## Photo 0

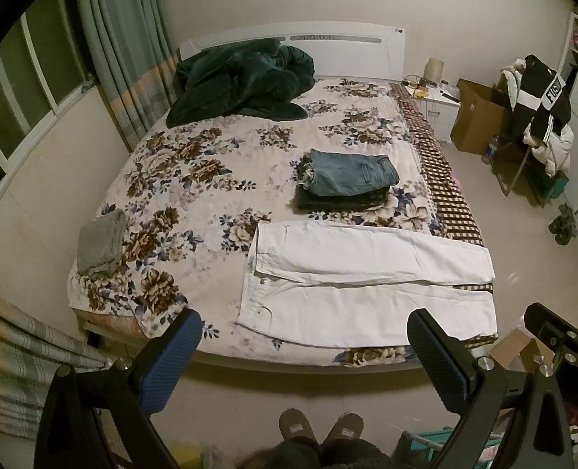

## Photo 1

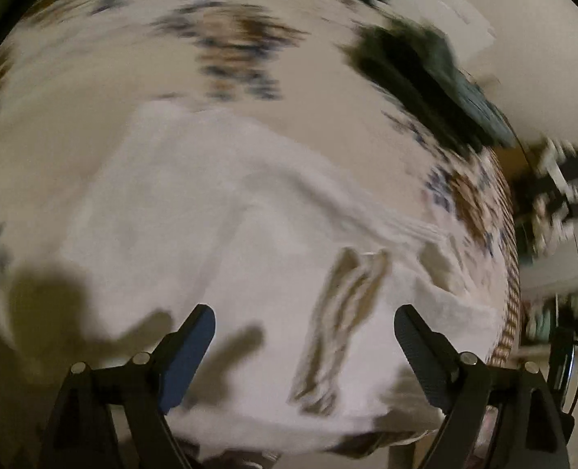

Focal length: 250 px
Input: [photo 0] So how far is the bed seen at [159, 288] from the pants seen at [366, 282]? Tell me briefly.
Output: Best guess: 670 millimeters.
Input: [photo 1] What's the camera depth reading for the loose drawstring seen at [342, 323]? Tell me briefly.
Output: 211 millimeters or so.
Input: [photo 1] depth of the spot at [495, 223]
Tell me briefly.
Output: 431 millimeters, roughly.
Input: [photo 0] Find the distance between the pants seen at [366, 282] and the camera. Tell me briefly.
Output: Looks like 702 millimeters.
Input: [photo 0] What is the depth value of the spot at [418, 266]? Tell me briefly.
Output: Maybe 696 millimeters.
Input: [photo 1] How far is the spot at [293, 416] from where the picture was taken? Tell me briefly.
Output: That's 173 millimeters.
